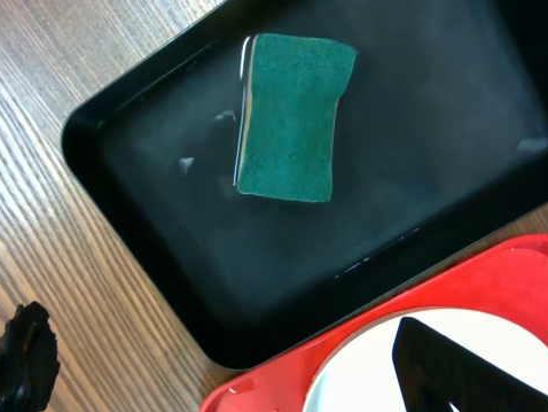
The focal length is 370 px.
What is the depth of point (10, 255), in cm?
26.5
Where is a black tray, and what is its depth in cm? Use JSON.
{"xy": [461, 148], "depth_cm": 23.7}
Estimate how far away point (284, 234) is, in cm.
25.3
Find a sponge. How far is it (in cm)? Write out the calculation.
Position in the image: (300, 67)
Edges: (281, 199), (305, 38)
Size in pixels = √((305 - 281)² + (199 - 38)²) = 163 px
Real size ≈ 8.9 cm
Distance = focal length · real size / size in pixels = 370 · 8.9 / 163 = 20.2 cm
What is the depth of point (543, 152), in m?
0.232
